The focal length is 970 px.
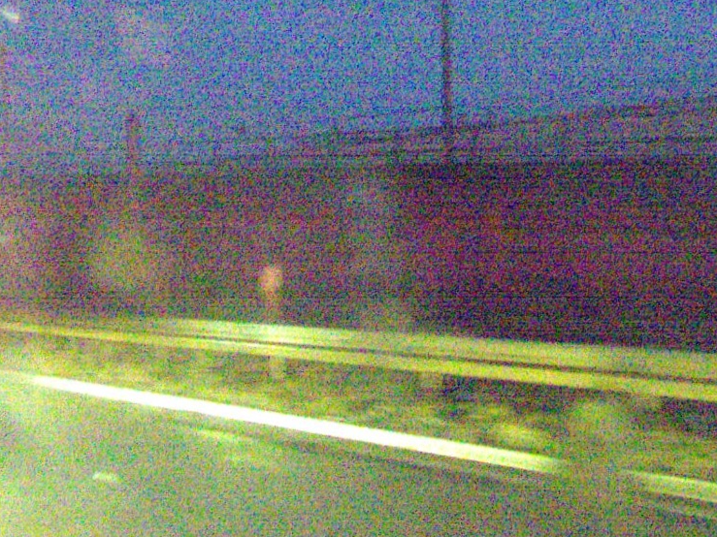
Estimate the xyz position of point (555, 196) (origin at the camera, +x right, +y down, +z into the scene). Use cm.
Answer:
(409, -145, 1971)

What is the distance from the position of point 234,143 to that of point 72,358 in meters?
11.8

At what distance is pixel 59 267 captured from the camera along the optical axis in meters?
55.4

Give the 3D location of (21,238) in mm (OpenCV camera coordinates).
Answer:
(-19920, -1758, 59348)

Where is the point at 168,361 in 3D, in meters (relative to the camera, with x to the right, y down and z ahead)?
(-2.07, 0.99, 10.87)

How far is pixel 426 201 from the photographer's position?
73.4 ft

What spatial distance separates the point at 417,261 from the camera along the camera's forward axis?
1329 inches

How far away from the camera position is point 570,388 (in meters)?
6.60

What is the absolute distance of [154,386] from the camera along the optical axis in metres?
9.81

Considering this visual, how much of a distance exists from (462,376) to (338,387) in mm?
1824

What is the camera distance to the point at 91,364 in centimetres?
1109

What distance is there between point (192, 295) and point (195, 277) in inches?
422

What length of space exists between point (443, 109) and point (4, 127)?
1166 inches

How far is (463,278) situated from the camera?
32163mm

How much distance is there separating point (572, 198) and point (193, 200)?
13.5 m

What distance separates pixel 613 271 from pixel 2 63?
120ft

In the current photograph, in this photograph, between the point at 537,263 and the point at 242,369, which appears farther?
the point at 537,263

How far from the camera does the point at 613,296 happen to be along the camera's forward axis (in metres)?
27.7

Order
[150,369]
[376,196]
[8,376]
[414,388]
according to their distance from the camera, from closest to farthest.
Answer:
[414,388] → [150,369] → [8,376] → [376,196]

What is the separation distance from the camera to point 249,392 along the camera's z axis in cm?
903

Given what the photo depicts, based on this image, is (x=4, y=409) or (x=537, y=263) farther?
(x=537, y=263)

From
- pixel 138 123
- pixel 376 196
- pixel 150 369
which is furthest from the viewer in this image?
pixel 376 196
